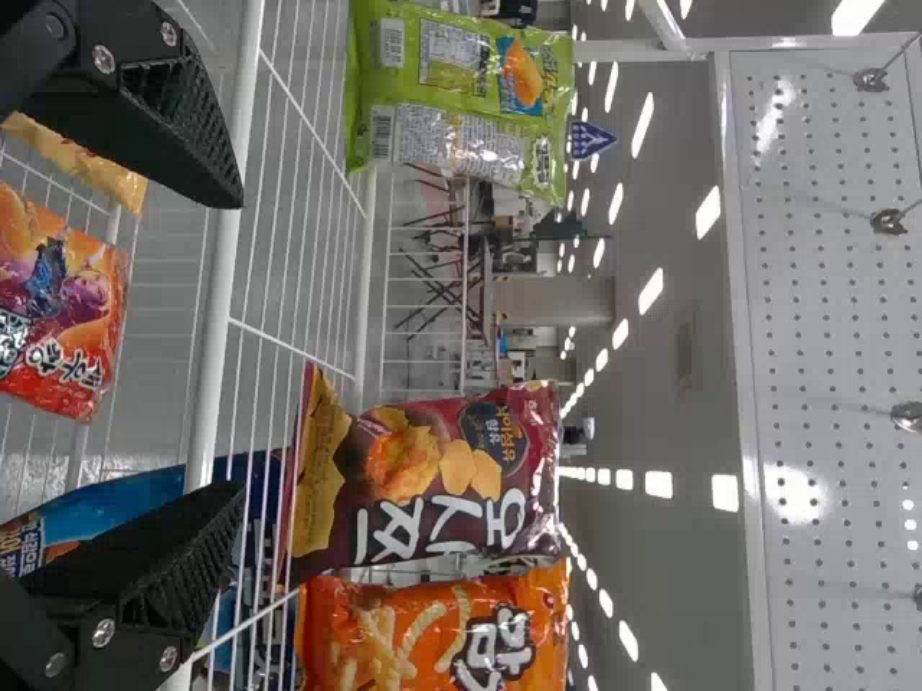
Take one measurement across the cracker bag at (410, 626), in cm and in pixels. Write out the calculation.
Actual size ≈ 21.3 cm
Edge pixels: (298, 626), (565, 626)
Size in the image = 565 − 298 = 267 px
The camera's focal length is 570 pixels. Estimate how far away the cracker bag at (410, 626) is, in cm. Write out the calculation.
Distance = focal length × actual size / size in the image = 570 × 21.3 / 267 = 45.5 cm
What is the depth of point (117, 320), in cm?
52.6
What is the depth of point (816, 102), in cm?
53.4
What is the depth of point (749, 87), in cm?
54.6
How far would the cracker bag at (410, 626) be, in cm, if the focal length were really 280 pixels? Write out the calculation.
Distance = focal length × actual size / size in the image = 280 × 21.3 / 267 = 22.3 cm
